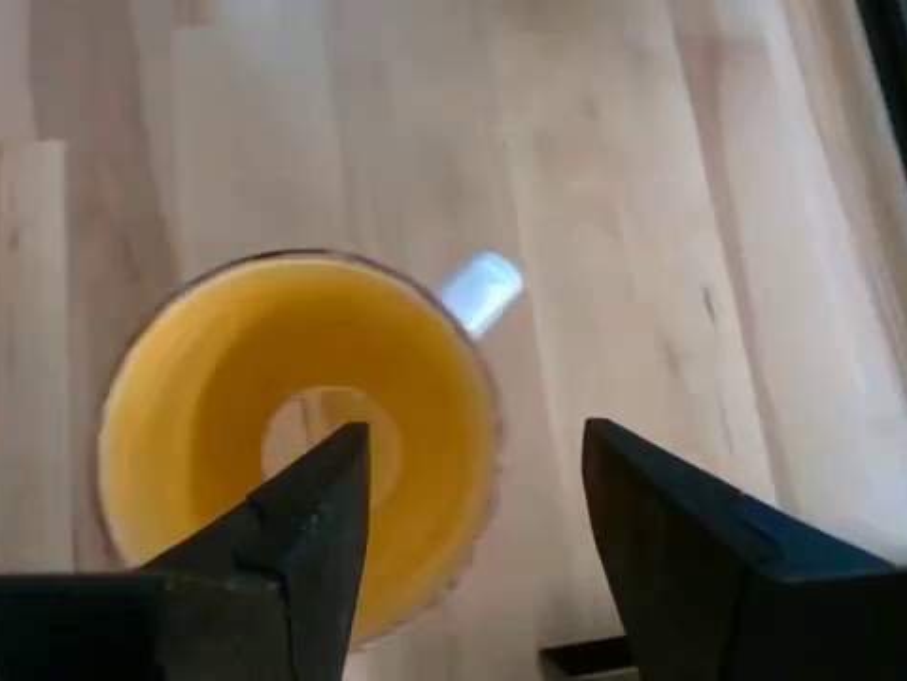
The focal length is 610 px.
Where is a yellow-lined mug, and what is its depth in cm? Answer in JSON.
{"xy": [305, 343], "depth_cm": 15.3}
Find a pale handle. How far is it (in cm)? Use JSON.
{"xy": [480, 290], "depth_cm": 15.9}
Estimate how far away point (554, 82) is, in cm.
26.8
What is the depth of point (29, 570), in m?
0.212
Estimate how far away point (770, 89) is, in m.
0.278
